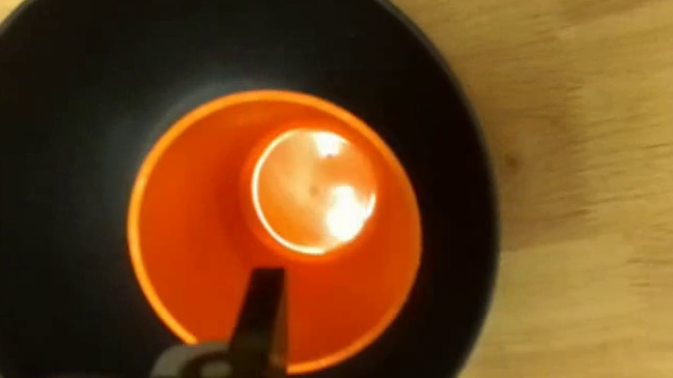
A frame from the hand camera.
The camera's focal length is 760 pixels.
estimated depth of the black bowl located at column 39, row 128: 25.1 centimetres
sensor-to-point at column 603, row 230 distance: 28.0 centimetres
the black bowl located at column 39, row 128 to the point at column 601, row 282 straight line: 20.6 centimetres
measured distance the point at column 603, row 230 to the point at column 118, row 158: 17.8 centimetres
